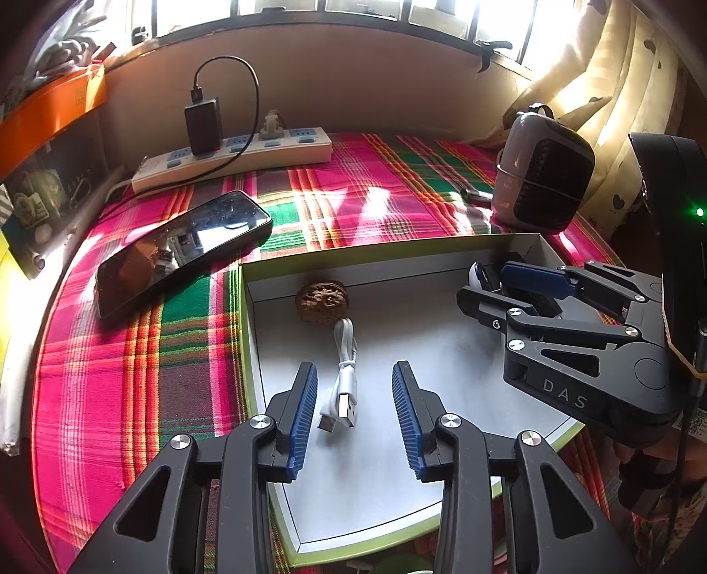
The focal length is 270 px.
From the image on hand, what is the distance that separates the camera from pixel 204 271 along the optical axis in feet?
0.589

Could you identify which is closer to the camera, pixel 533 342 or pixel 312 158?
pixel 533 342

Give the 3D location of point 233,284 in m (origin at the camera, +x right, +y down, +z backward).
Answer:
(-0.083, -0.011, -0.175)

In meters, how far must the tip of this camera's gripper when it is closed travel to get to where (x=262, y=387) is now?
0.049

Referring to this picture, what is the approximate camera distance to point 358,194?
10.15 inches

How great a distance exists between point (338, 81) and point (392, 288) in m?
0.388

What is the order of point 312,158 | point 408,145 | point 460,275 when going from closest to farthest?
point 460,275
point 312,158
point 408,145

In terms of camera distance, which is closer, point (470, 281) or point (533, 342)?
point (533, 342)

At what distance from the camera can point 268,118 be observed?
277 millimetres

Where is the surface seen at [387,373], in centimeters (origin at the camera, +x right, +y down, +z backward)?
(1.9, 4.1, -14.8)

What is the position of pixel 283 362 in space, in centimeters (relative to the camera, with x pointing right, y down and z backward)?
(-3.9, 3.4, -14.4)

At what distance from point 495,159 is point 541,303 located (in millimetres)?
390

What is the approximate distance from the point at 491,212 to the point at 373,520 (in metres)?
0.310

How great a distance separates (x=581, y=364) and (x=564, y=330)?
0.066 feet

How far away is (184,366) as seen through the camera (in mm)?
136

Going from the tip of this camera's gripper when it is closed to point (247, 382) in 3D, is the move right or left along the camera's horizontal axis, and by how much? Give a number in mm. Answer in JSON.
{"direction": "left", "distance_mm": 44}

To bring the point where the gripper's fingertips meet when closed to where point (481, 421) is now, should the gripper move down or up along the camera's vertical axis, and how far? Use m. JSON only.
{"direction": "down", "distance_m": 0.035}

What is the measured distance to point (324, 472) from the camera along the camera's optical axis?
112 mm

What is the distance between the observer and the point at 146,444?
0.341ft

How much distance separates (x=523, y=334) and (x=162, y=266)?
0.764 ft

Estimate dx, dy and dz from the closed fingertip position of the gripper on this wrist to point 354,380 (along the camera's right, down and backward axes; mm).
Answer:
(1, 5, 0)

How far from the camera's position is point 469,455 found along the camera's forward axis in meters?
0.061

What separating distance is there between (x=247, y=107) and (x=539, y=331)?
47.9cm

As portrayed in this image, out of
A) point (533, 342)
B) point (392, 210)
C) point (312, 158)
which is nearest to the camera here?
point (533, 342)

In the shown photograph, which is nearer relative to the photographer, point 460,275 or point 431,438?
point 431,438

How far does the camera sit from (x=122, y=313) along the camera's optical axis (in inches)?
5.68

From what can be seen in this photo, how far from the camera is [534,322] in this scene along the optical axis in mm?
104
